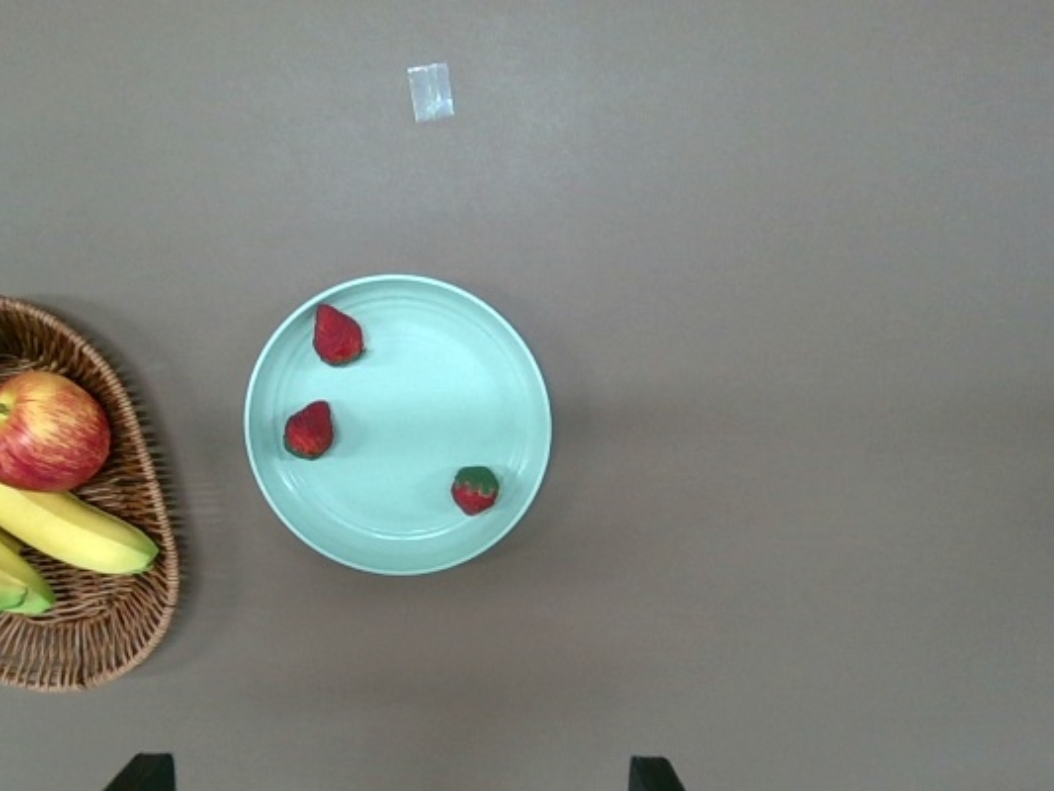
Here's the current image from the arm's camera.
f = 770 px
The plate is approximately 20 cm in width.
The vector from the plate at (408, 394) to the brown wicker basket at (111, 614) has a length of 27 cm.
Seen from the camera, of the brown wicker basket and the red apple the further one is the brown wicker basket.
